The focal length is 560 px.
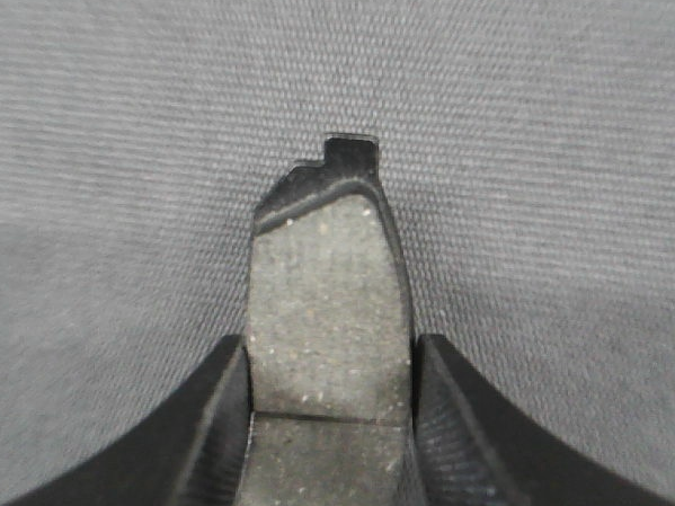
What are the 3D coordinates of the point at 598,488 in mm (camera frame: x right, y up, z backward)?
(30, -27, -66)

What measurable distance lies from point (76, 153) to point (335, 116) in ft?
0.235

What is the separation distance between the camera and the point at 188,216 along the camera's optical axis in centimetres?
15.0

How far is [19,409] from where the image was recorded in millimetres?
166

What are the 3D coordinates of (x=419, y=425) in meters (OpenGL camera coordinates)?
(0.016, -0.034, -0.113)

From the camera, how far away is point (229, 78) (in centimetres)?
14.3

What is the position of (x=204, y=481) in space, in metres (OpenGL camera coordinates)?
(-0.018, -0.032, -0.078)

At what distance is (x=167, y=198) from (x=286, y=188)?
0.059m

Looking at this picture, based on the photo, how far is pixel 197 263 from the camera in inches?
5.99

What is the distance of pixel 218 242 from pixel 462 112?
2.85 inches

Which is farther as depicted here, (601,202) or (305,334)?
(601,202)

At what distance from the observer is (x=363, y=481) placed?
11.4 centimetres

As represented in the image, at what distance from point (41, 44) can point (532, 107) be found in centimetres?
12.9

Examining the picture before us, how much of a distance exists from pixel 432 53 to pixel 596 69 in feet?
0.128

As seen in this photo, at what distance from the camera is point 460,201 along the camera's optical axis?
14.1cm

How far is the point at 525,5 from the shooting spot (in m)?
0.133

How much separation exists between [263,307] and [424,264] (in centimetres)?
5.3

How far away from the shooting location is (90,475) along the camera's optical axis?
68mm

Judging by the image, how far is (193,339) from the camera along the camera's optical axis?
156 mm

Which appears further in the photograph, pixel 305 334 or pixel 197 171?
pixel 197 171
